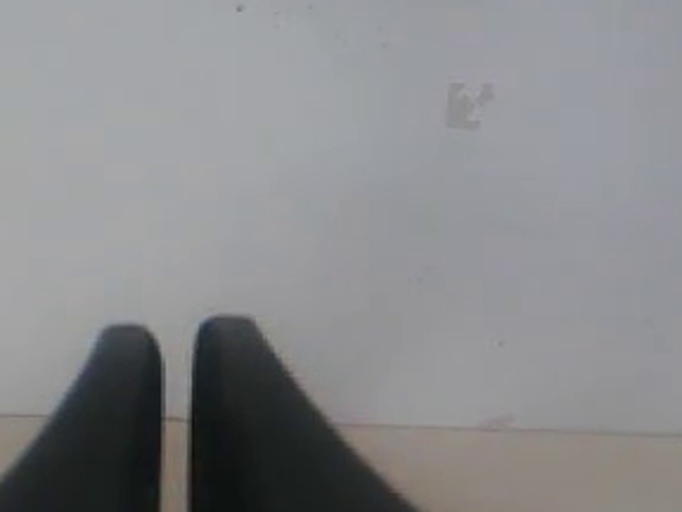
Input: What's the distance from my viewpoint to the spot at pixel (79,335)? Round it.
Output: 29in
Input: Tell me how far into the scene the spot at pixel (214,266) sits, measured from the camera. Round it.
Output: 29in
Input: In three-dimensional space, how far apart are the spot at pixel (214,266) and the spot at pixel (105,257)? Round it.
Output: 3in
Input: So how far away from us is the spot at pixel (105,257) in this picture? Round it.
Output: 28in
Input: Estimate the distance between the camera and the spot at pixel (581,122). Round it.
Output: 29in
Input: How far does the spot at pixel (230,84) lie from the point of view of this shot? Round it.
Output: 26in
